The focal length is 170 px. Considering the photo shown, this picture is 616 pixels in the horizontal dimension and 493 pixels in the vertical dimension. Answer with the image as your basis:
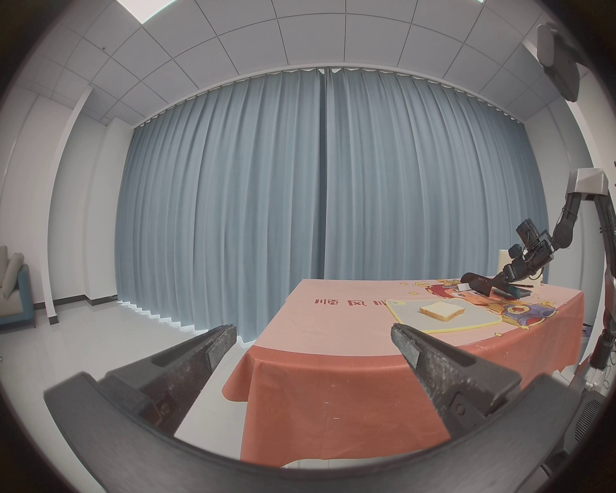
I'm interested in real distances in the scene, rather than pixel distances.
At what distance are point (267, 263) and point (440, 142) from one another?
1929 millimetres

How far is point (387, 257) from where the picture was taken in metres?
1.221

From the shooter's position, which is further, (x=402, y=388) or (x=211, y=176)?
(x=211, y=176)

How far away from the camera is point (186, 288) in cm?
141.3

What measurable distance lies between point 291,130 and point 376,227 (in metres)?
1.098

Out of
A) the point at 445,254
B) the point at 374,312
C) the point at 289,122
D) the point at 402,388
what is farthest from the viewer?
the point at 289,122

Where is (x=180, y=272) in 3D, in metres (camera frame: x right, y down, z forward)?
(-1.292, 0.270, 1.421)

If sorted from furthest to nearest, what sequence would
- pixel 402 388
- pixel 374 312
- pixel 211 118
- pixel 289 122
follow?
pixel 211 118 → pixel 289 122 → pixel 374 312 → pixel 402 388

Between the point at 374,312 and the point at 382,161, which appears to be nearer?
the point at 374,312

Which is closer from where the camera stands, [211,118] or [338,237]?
[338,237]

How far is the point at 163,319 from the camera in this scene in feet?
4.763

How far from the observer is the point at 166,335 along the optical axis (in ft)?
3.977

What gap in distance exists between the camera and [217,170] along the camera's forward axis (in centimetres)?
138.1

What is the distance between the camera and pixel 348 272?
1242mm

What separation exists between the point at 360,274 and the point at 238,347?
1.222 m

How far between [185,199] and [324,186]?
1.373 metres

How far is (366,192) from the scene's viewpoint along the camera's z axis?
1263mm

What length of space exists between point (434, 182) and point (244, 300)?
1.921m

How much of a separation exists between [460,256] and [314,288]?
54.74 inches

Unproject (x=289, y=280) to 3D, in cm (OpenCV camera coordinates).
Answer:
(-14.7, 26.8, 126.6)

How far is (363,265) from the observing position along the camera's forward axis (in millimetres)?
1263

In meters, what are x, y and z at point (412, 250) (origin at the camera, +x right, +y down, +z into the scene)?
(0.821, 0.040, 1.194)

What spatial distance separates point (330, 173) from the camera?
123.4 cm
